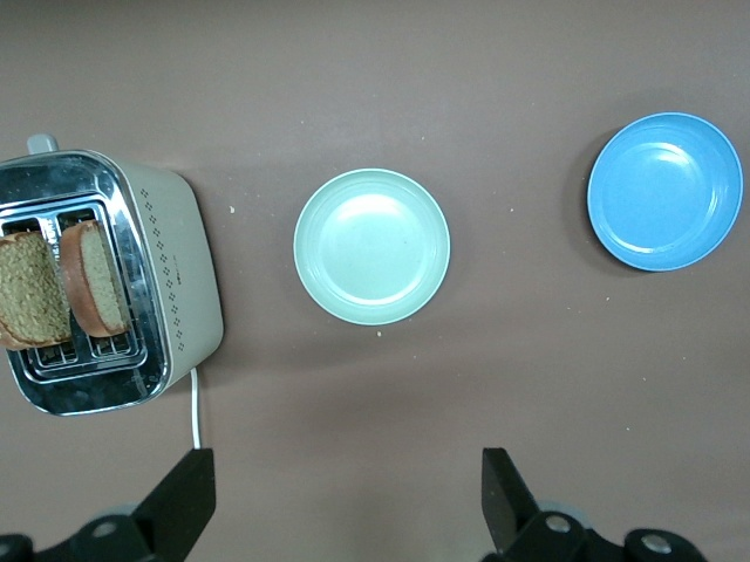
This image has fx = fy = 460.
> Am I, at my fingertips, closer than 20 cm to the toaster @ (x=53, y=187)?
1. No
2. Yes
1
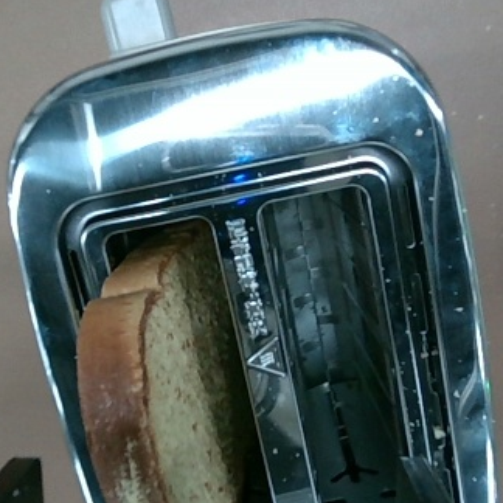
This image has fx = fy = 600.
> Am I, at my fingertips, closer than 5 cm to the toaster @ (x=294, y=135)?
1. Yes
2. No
2
